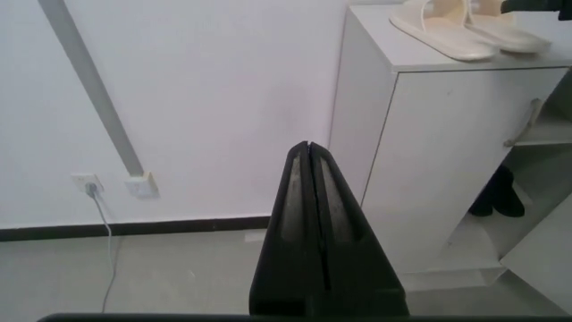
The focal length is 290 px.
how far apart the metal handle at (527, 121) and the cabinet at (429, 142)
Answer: about 5.1 inches
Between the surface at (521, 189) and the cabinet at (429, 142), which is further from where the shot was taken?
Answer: the surface at (521, 189)
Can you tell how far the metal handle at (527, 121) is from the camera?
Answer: about 15.0 inches
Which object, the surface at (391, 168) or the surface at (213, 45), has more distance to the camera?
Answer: the surface at (213, 45)
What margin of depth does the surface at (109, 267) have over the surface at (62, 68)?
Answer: about 10.8 inches
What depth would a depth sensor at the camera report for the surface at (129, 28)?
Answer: about 19.4 inches
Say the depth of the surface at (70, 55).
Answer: about 19.8 inches
